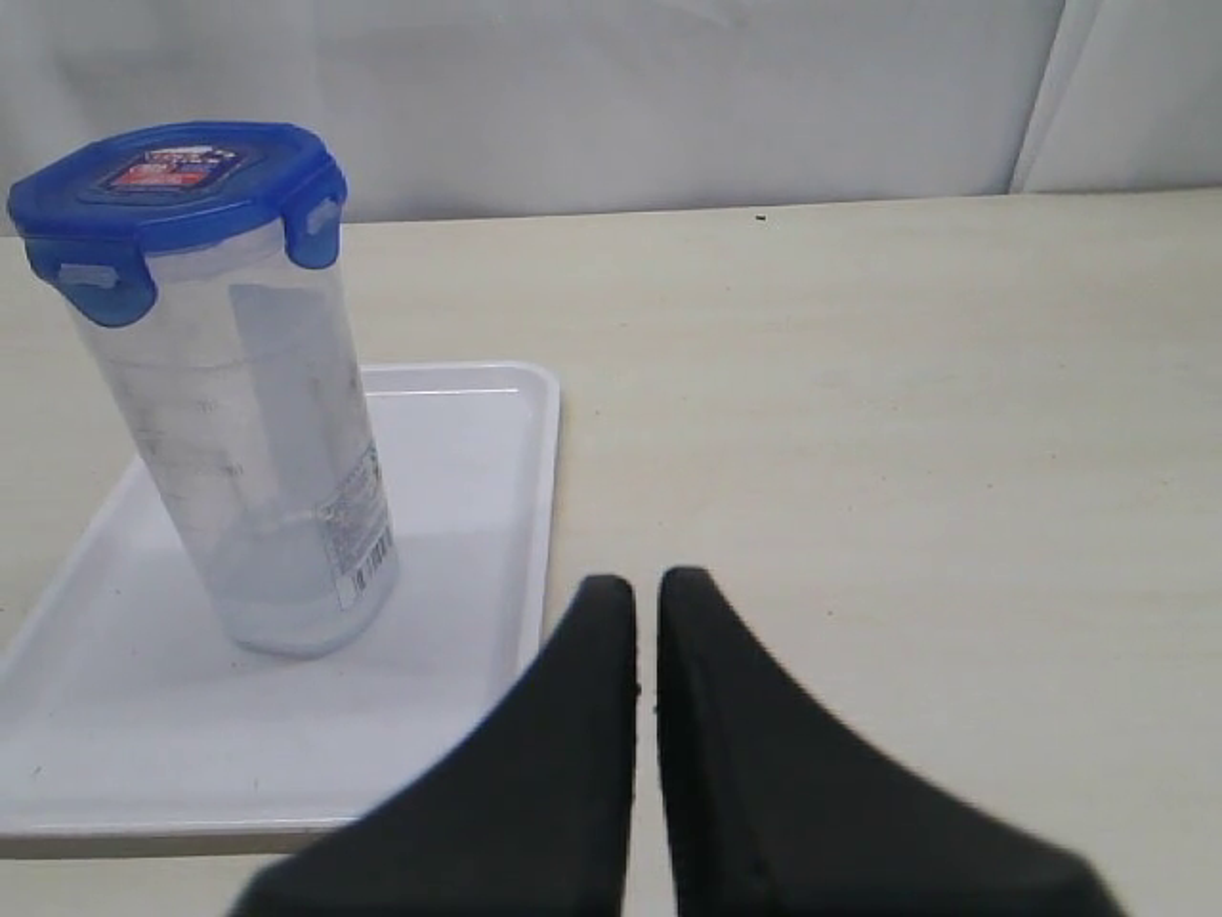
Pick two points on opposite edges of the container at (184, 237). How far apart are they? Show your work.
Physical span ≈ 18.4 cm
Edge pixels: (139, 131), (387, 596)
Apparent span = √((387 - 139)² + (596 - 131)²) = 527 px
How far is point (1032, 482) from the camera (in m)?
0.425
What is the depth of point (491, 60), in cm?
60.9
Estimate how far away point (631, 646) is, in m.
0.096
